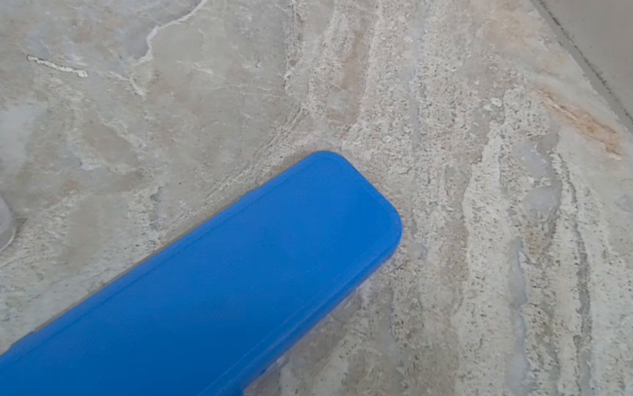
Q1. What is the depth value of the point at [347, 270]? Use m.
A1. approximately 0.18 m

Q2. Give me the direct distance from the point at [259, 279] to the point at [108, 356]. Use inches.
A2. approximately 2 in

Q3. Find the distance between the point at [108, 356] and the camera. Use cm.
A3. approximately 16 cm

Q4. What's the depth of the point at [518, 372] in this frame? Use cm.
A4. approximately 19 cm

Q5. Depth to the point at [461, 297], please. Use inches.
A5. approximately 8 in

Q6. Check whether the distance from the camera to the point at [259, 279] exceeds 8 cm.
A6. yes

